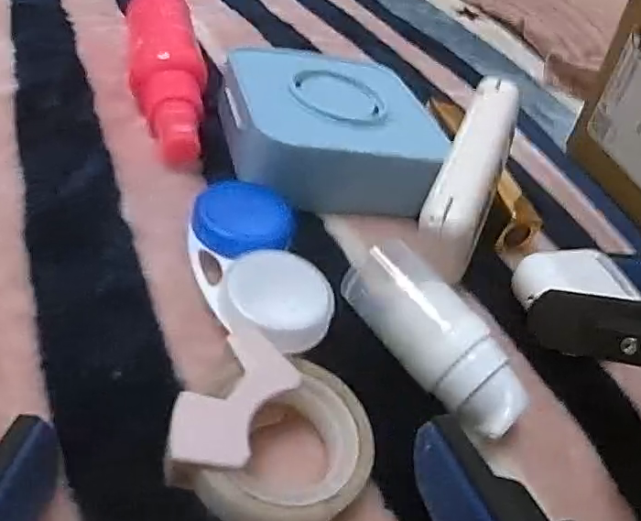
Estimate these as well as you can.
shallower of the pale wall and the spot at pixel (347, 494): Pale wall not visible
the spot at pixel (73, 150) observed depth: 7 inches
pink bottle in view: Yes
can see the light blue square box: Yes
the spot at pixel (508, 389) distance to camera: 6 inches
